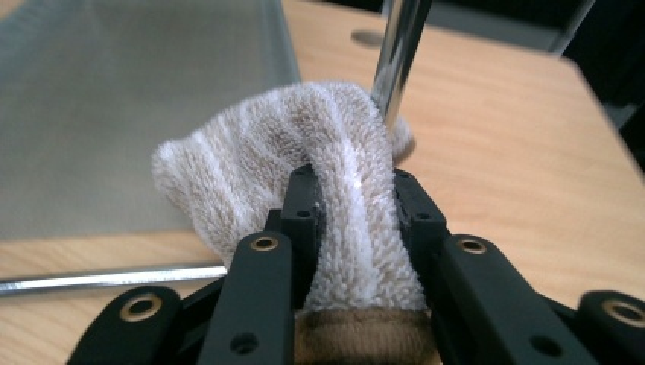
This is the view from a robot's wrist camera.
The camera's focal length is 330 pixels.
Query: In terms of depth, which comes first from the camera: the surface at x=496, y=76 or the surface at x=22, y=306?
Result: The surface at x=22, y=306
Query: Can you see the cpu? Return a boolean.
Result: False
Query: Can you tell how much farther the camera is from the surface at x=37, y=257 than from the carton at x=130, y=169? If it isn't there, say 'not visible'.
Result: not visible
